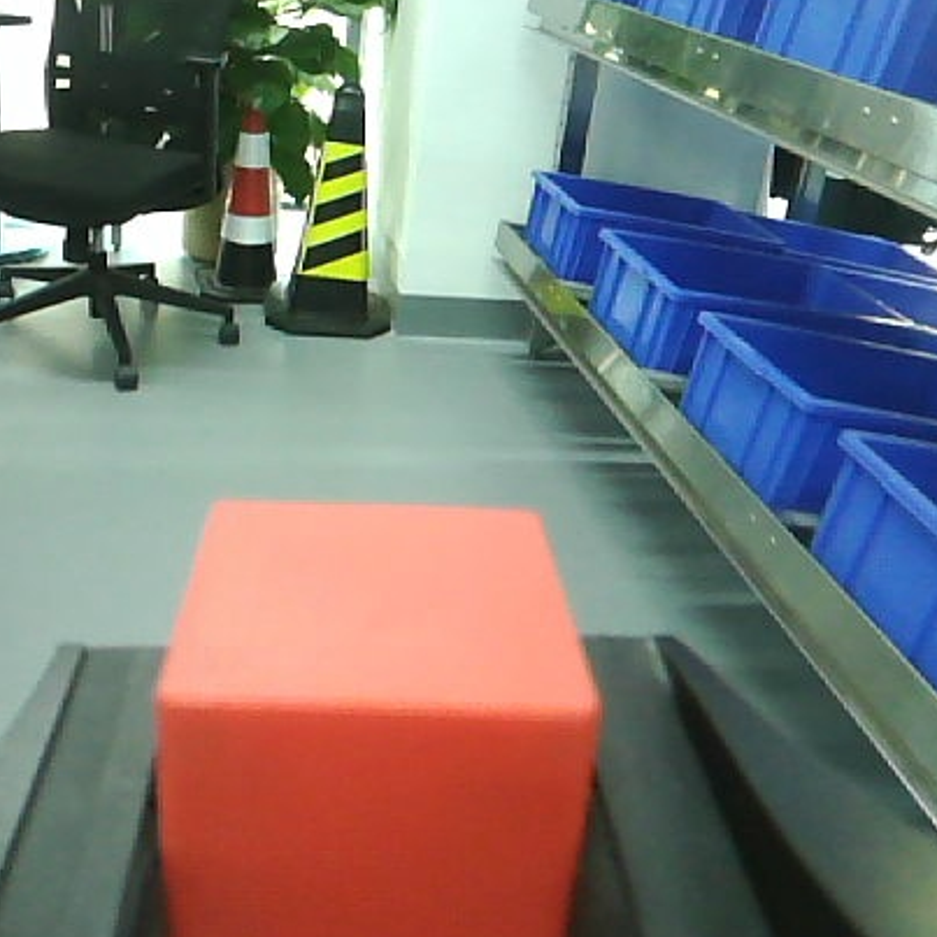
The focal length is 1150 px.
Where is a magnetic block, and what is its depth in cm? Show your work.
Pixel: (382, 707)
Endpoints: (159, 750), (596, 750)
Span in pixels = 596 - 159 = 437 px
Real span ≈ 3.1 cm
Depth = focal length * real span / span in pixels = 1150 * 3.1 / 437 = 8.2 cm
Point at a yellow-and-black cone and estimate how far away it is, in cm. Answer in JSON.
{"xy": [331, 301], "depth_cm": 304.3}
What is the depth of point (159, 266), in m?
3.42
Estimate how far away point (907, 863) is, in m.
0.07
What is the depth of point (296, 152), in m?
3.19
